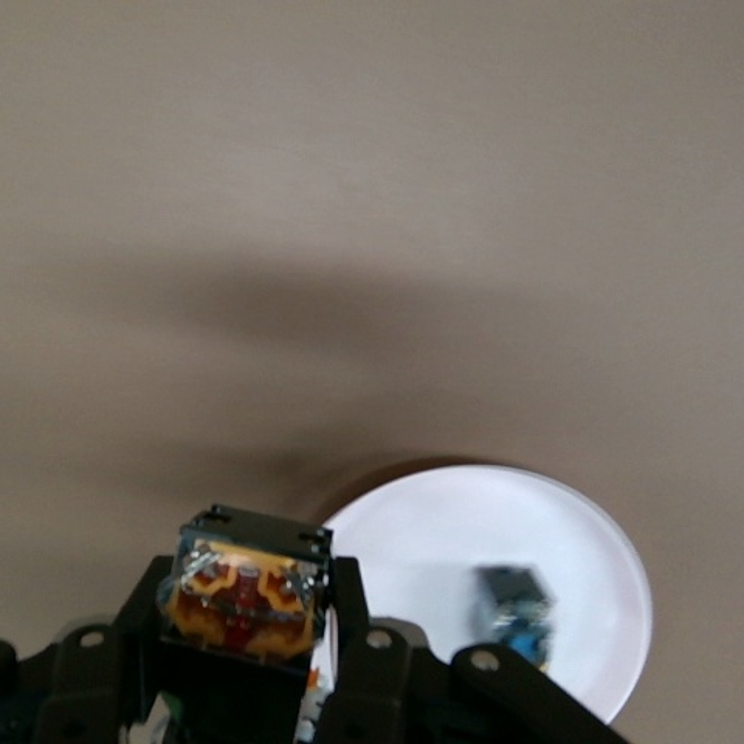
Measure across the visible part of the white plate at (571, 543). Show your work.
True size ≈ 16.7 cm
Edge pixels: (342, 508), (651, 629)
Apparent size = sqrt((651 - 342)^2 + (629 - 508)^2) = 332 px
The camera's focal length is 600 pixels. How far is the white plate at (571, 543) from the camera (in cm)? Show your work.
Depth = focal length * true size / apparent size = 600 * 16.7 / 332 = 30.2 cm
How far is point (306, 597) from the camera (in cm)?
12.9
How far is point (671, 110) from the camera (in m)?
0.259
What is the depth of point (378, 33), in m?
0.256
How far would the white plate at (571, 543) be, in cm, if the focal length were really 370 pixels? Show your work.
Depth = focal length * true size / apparent size = 370 * 16.7 / 332 = 18.6 cm
